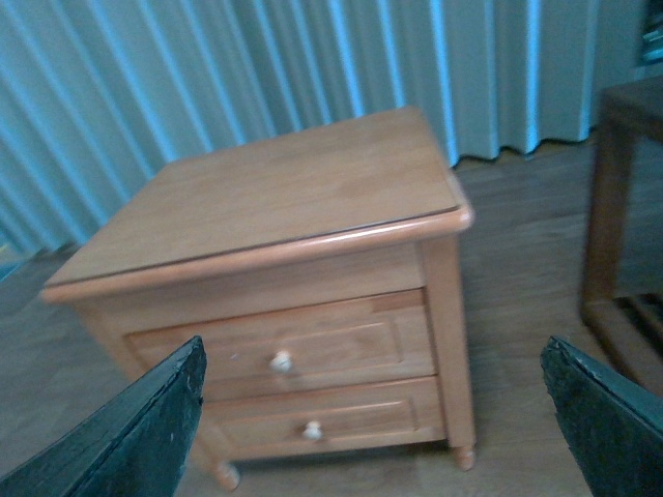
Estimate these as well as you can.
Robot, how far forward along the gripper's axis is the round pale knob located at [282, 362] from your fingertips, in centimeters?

around 29.9cm

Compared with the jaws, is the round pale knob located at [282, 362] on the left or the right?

left

